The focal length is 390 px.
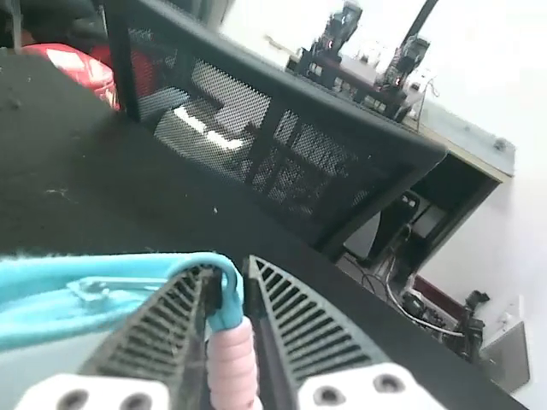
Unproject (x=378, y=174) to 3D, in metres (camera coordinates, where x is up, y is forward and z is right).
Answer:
(0.034, 0.489, 0.138)

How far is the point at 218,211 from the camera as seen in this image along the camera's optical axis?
477mm

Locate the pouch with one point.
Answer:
(43, 302)

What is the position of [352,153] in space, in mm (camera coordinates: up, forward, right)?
(60, 483, 105)

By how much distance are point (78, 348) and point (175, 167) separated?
0.271 meters

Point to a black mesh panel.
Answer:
[282,154]

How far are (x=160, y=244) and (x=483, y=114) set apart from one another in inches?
55.56

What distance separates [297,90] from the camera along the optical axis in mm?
448

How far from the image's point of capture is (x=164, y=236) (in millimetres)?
417

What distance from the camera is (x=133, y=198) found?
445 millimetres

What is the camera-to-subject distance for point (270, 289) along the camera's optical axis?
11.3cm

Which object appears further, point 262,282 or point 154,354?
point 262,282

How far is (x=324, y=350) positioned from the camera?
0.090 m

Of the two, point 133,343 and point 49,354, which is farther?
point 49,354

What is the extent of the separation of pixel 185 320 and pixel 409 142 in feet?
1.309

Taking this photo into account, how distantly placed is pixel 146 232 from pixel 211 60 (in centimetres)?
22.4

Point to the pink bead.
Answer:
[232, 363]

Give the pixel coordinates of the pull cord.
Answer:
(224, 299)

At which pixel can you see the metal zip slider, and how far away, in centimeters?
[95, 286], 12.9 centimeters

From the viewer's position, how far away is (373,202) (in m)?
0.516

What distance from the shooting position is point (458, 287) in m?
1.563

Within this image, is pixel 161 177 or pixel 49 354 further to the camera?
pixel 161 177
